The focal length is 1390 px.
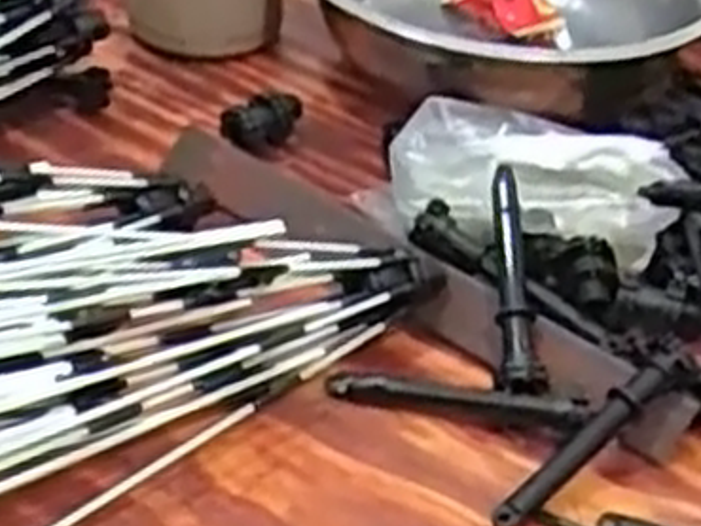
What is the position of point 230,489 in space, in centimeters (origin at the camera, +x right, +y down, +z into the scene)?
(-4.1, 7.8, 47.5)

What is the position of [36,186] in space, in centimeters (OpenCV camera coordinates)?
(-12.0, -2.9, 54.1)

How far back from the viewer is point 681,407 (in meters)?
0.499

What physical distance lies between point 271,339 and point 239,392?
22 millimetres

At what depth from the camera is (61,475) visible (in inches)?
18.72

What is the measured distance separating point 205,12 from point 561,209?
0.814ft

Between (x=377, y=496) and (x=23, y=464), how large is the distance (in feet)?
0.393

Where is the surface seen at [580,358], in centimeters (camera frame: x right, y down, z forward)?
(8.7, 3.6, 52.1)

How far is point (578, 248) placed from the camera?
0.569m

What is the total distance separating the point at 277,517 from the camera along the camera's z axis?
46.7 centimetres

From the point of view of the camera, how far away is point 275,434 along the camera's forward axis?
499 mm

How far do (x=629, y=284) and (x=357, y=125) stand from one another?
0.597 ft

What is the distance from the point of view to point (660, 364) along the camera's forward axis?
501mm

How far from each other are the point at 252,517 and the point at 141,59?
1.134 feet

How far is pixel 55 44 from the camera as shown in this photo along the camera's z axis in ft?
2.082

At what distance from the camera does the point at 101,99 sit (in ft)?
2.276

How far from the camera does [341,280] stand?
521 millimetres

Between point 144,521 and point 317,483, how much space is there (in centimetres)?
6.1
